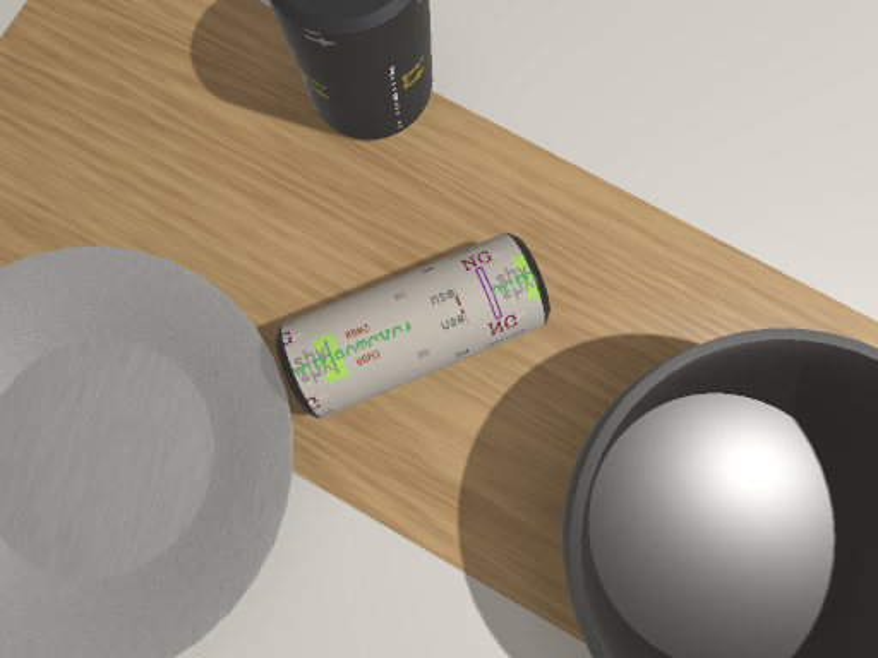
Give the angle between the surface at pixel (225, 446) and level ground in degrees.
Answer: 20 degrees
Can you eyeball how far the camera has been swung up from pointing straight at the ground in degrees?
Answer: 9 degrees
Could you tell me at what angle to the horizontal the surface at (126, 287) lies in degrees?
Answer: 25 degrees
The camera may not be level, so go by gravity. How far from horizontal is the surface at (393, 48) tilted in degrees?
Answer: 90 degrees
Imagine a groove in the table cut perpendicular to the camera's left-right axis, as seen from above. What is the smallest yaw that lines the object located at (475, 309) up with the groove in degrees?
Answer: 71 degrees
